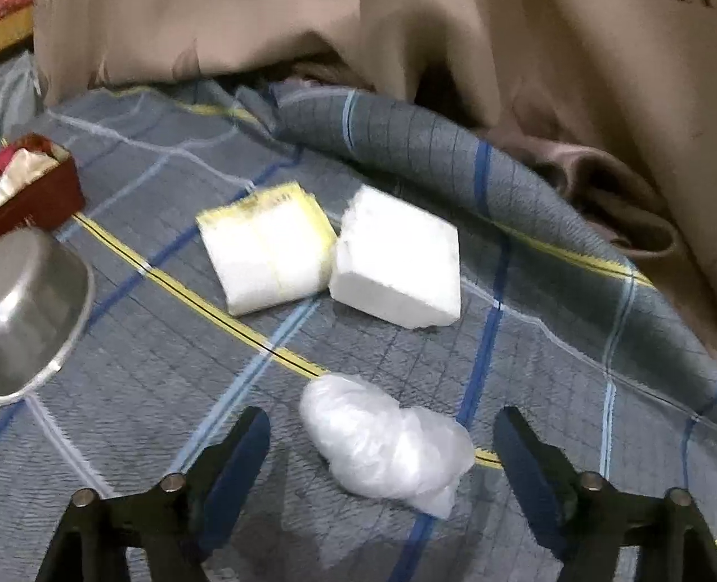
I need to know which of the plaid bedsheet at <158, 387> and the crumpled plastic bag at <384, 449> is farther from the camera.
=> the plaid bedsheet
The surface at <338, 303> closer than the surface at <225, 201>?
=> yes
Does the gap between the lens and the surface at <510, 523> exceed 2 inches?
=> yes
Q: distance between the crumpled plastic bag at <384, 449> and the plaid bedsheet at <158, 387> in inches? Round it.
=> roughly 4 inches
